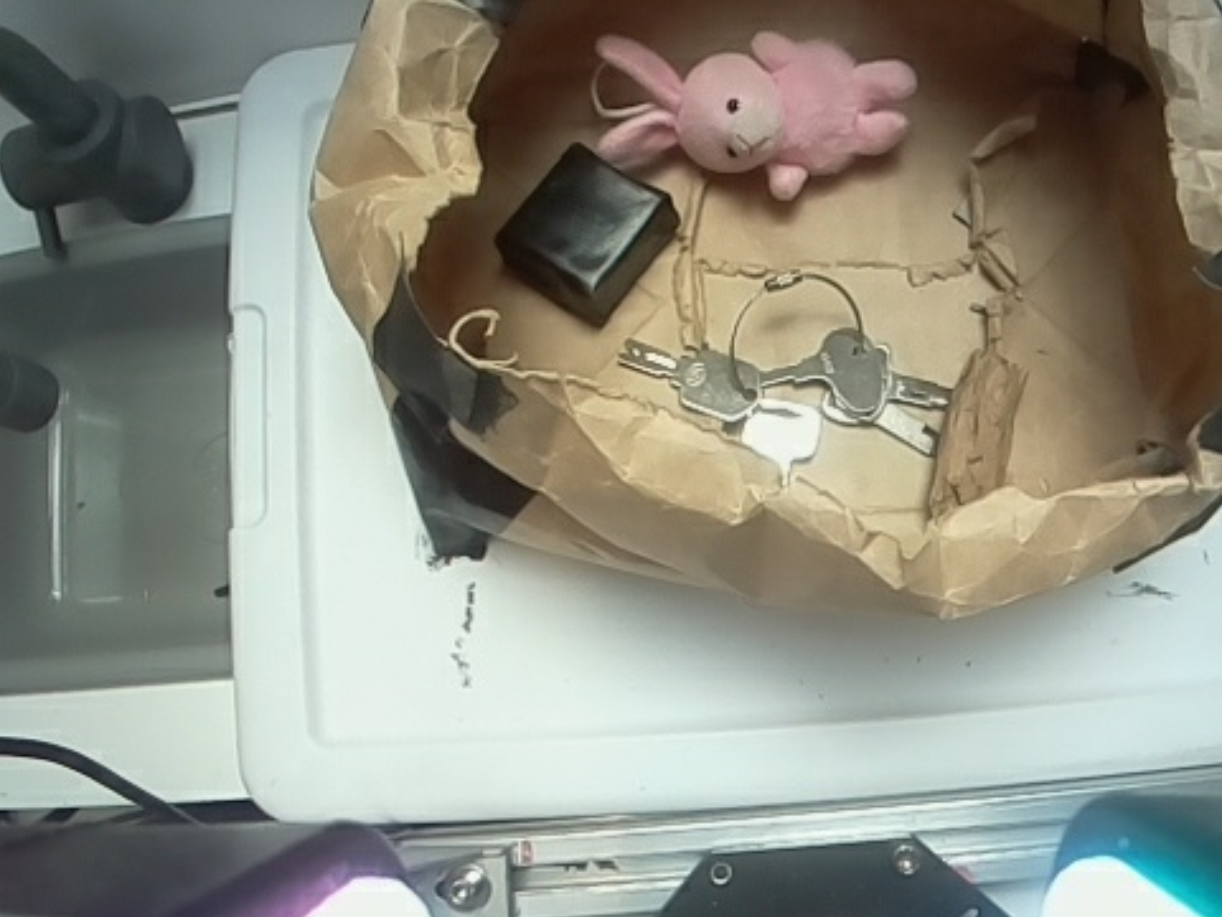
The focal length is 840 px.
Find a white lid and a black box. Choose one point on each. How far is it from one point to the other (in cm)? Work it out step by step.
White lid: pixel (778, 682), depth ≈ 28.4 cm
Black box: pixel (588, 227), depth ≈ 27.6 cm
Difference in the image plane ≈ 16.5 cm
Depth difference = 28.4 - 27.6 = 0.8 cm
Distance = sqrt(difference in the image plane^2 + depth difference^2) = sqrt(16.5^2 + 0.8^2) = 16.5 cm
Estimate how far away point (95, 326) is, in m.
0.305
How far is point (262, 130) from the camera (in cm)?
30.5
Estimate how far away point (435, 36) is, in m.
0.203
